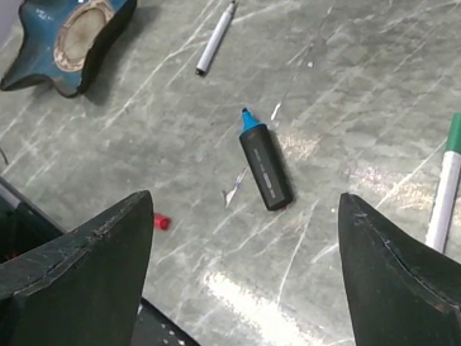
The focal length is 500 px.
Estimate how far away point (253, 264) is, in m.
0.407
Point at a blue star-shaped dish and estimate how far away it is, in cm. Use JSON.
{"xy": [71, 23], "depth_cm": 64.4}
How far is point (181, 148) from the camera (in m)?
0.488
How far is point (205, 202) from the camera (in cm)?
45.2
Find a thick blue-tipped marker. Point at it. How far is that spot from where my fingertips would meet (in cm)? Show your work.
Where the fingertips would meet: pixel (242, 206), depth ≈ 14.9 cm
Thick blue-tipped marker: pixel (264, 156), depth ≈ 41.9 cm
Ahead = object depth - fingertip depth = 41.9 - 14.9 = 27.0 cm
Right of the fingertips ≈ 0.8 cm
Down from the fingertips ≈ -0.8 cm
Total distance = sqrt(ahead^2 + right^2 + down^2) = sqrt(27.0^2 + 0.8^2 + (-0.8)^2) = 27.0 cm
